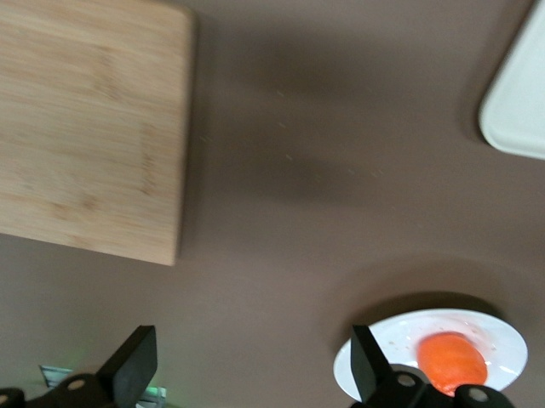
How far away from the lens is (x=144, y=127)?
0.26 metres

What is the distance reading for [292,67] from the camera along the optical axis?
242 mm

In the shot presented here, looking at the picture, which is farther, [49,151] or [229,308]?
[229,308]

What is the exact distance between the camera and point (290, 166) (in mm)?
288

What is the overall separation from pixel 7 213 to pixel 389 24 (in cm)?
37.3

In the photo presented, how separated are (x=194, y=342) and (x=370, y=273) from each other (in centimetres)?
25.5

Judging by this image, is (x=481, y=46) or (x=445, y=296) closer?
(x=481, y=46)

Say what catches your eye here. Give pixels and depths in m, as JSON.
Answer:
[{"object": "plate", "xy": [502, 333], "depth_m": 0.372}]

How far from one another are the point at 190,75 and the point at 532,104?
25.7cm

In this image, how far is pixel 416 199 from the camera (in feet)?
0.99

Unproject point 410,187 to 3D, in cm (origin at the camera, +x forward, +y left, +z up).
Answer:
(29.4, -12.0, 1.8)

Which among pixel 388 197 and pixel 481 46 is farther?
pixel 388 197

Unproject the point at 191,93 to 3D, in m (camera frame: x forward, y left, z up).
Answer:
(0.252, 0.064, 0.088)

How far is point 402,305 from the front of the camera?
385 millimetres

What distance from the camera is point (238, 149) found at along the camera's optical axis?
0.28 m

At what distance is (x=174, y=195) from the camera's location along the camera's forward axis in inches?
11.61

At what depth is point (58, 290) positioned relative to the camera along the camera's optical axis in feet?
1.30

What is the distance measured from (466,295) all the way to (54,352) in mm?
557
